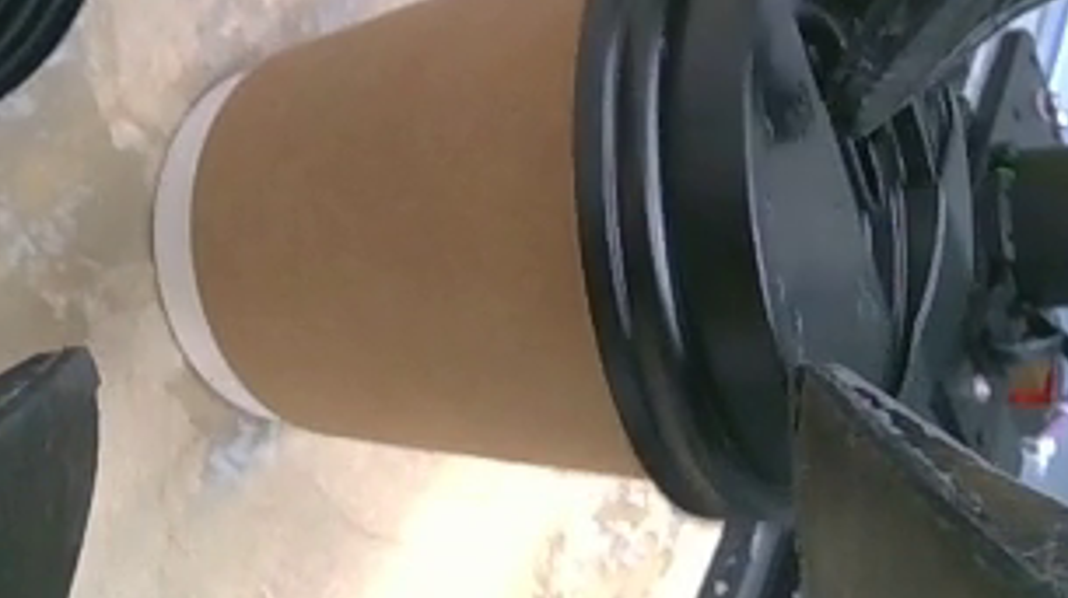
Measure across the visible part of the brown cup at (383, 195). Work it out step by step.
Actual size ~ 5.5 cm
Endpoints: (370, 23), (404, 445)
Size in the image = sqrt((404 - 370)**2 + (445 - 23)**2) = 423 px
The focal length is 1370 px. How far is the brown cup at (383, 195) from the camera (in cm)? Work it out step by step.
Distance from the camera = focal length * actual size / size in the image = 1370 * 5.5 / 423 = 17.8 cm
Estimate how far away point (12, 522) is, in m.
0.122
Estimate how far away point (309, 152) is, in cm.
17.3
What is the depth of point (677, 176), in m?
0.139
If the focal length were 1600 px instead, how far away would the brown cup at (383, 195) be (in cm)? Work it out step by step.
Distance from the camera = focal length * actual size / size in the image = 1600 * 5.5 / 423 = 20.8 cm
